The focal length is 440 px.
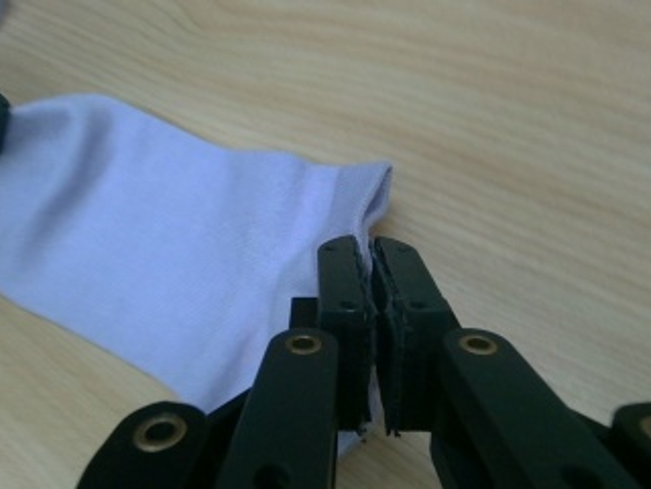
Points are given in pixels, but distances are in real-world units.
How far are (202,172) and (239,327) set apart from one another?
6.6 centimetres

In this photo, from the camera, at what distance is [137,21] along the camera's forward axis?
20.8 centimetres

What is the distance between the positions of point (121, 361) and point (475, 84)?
0.508 feet

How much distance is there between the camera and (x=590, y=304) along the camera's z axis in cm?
12.6

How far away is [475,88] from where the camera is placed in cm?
16.4

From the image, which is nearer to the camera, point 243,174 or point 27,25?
point 243,174

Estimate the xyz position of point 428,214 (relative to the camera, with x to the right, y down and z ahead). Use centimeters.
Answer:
(3.4, -1.0, 14.5)

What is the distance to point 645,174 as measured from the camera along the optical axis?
0.461ft

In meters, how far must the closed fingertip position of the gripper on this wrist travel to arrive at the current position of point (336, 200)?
0.024

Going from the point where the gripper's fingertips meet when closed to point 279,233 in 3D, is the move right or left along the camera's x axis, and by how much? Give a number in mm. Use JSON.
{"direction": "left", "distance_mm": 22}

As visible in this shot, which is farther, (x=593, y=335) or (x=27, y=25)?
(x=27, y=25)

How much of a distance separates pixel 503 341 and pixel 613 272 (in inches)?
3.22

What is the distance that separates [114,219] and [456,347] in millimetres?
129

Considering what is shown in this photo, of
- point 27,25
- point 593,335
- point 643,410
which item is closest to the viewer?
point 643,410

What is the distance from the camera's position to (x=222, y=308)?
12.2 cm

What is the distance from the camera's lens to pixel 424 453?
4.35 inches

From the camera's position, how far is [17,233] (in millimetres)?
155

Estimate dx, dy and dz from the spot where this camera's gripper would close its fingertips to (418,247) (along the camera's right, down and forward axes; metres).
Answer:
(0.021, -0.005, 0.028)

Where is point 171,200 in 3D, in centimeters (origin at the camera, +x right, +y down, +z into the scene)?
(-5.3, -1.5, 15.3)

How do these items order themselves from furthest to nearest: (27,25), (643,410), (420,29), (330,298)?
(27,25)
(420,29)
(330,298)
(643,410)

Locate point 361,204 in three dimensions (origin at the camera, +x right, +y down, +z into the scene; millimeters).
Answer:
(9, -10, 115)

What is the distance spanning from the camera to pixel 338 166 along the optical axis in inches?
6.20

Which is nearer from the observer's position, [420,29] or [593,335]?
[593,335]

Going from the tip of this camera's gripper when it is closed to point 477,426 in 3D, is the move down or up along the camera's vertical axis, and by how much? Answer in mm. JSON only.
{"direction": "down", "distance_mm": 17}

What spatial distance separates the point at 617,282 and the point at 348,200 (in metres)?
0.082

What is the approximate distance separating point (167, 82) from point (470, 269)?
0.477ft

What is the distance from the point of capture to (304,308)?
84mm
